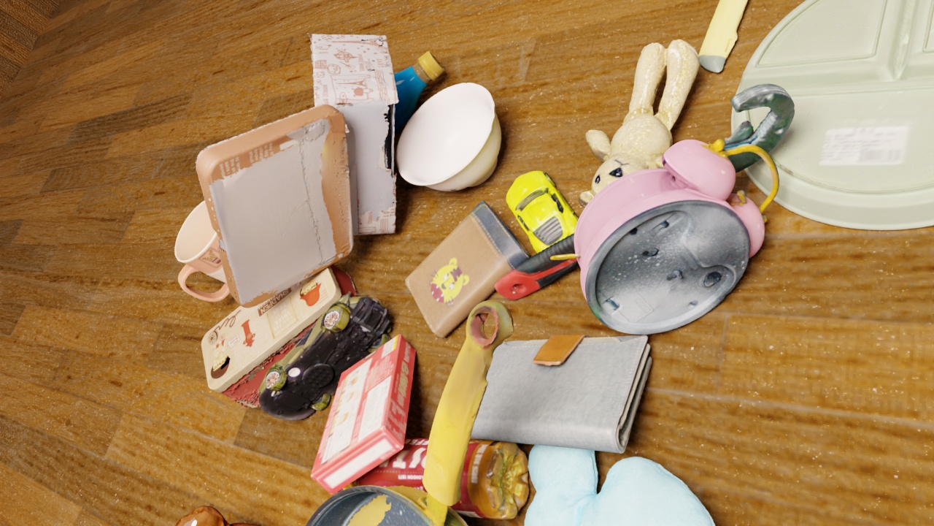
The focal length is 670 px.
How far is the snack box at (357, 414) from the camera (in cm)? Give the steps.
Opposite edges: (395, 335), (350, 484)
Physical span ~ 13.3 cm
Apparent span = sqrt((395 - 350)**2 + (484 - 335)**2) = 156 px
Depth = focal length * physical span / apparent span = 670 * 13.3 / 156 = 57.1 cm
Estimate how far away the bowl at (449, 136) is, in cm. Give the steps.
Opposite edges: (453, 85), (453, 191)
Physical span ~ 10.8 cm
Apparent span = 191 - 85 = 106 px
Depth = focal length * physical span / apparent span = 670 * 10.8 / 106 = 68.3 cm
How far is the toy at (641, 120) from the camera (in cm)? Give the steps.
Opposite edges: (690, 43), (582, 205)
Physical span ~ 16.1 cm
Apparent span = sqrt((690 - 582)**2 + (205 - 43)**2) = 195 px
Depth = focal length * physical span / apparent span = 670 * 16.1 / 195 = 55.3 cm
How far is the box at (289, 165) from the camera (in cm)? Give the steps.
Opposite edges: (311, 36), (311, 276)
Physical span ~ 23.3 cm
Apparent span = 276 - 36 = 240 px
Depth = focal length * physical span / apparent span = 670 * 23.3 / 240 = 65.0 cm
